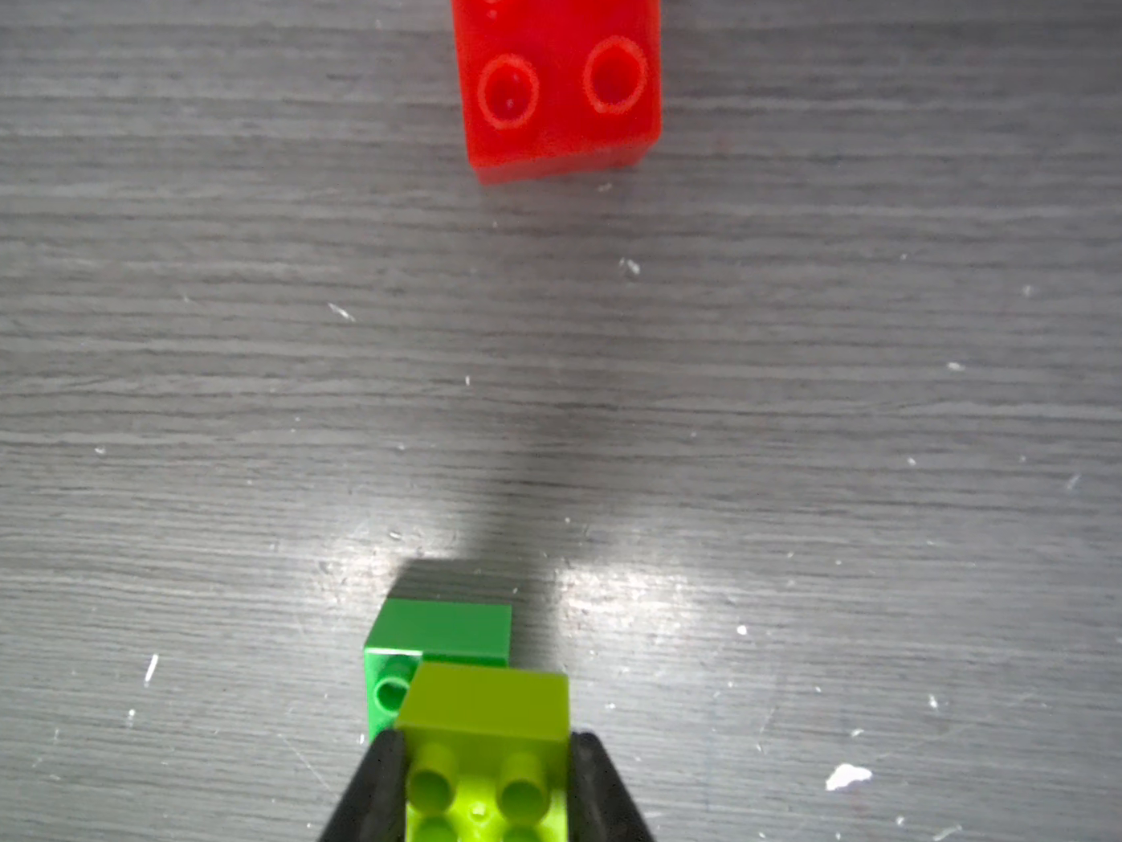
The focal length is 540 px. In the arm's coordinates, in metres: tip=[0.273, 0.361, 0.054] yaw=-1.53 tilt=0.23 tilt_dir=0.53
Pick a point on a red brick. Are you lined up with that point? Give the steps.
Red brick: at (559, 74)
Spot straight below the gripper: (507, 758)
Gap right in the image: about 0.006 m
Gap up in the image: about 0.105 m
Image right, in the arm's axes = (cos(yaw), sin(yaw)) = (cos(-1.53), sin(-1.53)) = (0.041, -0.999)
Image up, in the arm's axes = (-sin(yaw), cos(yaw)) = (0.999, 0.041)
Move = gap right * image right + gap up * image up = 0.006 * (0.041, -0.999) + 0.105 * (0.999, 0.041) = (0.105, -0.002) m
Target = tip + move = (0.273, 0.361) + (0.105, -0.002) = (0.378, 0.359) m
Length of the move = sqrt(0.105^2 + (-0.002)^2) = 0.105 m
Lined up (within 0.02 m)? 0.105 >= 0.02, so no
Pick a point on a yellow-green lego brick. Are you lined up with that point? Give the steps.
Yellow-green lego brick: at (483, 797)
Spot straight below the gripper: (507, 758)
Gap right in the image: about -0.003 m
Gap up in the image: about -0.002 m
Image right, in the arm's axes = (cos(yaw), sin(yaw)) = (cos(-1.53), sin(-1.53)) = (0.041, -0.999)
Image up, in the arm's axes = (-sin(yaw), cos(yaw)) = (0.999, 0.041)
Move = gap right * image right + gap up * image up = -0.003 * (0.041, -0.999) + (-0.002) * (0.999, 0.041) = (-0.002, 0.003) m
Target = tip + move = (0.273, 0.361) + (-0.002, 0.003) = (0.271, 0.364) m
Length of the move = sqrt((-0.002)^2 + 0.003^2) = 0.004 m
Lined up (within 0.02 m)? 0.004 < 0.02, so yes
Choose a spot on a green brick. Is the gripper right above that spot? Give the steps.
Green brick: at (426, 640)
Spot straight below the gripper: (507, 758)
Gap right in the image: about -0.020 m
Gap up in the image: about 0.006 m
Image right, in the arm's axes = (cos(yaw), sin(yaw)) = (cos(-1.53), sin(-1.53)) = (0.041, -0.999)
Image up, in the arm's axes = (-sin(yaw), cos(yaw)) = (0.999, 0.041)
Move = gap right * image right + gap up * image up = -0.020 * (0.041, -0.999) + 0.006 * (0.999, 0.041) = (0.005, 0.020) m
Target = tip + move = (0.273, 0.361) + (0.005, 0.020) = (0.278, 0.381) m
Length of the move = sqrt(0.005^2 + 0.020^2) = 0.021 m
Lined up (within 0.02 m)? 0.021 >= 0.02, so no
